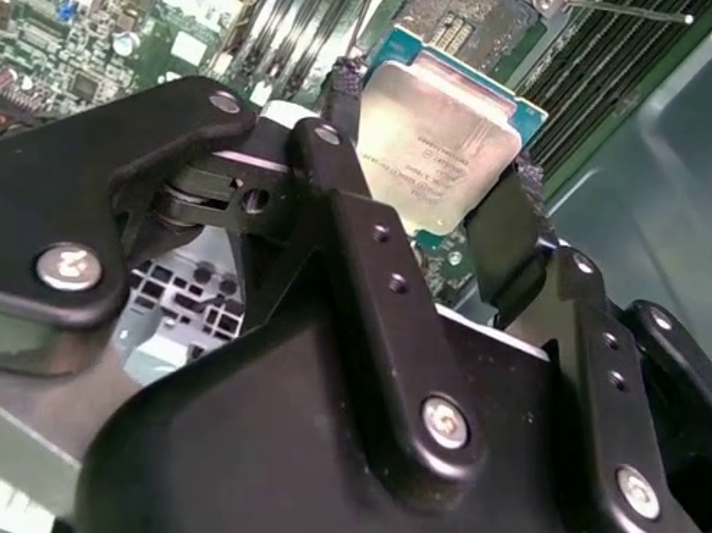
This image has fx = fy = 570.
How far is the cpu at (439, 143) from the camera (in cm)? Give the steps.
True size ~ 4.3 cm
Edges: (363, 86), (493, 184)
Apparent size = sqrt((493 - 363)**2 + (184 - 86)**2) = 163 px
Distance from the camera = focal length * true size / apparent size = 570 * 4.3 / 163 = 15.0 cm
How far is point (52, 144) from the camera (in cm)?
7.5
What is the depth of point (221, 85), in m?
0.108
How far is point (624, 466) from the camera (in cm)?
6.9
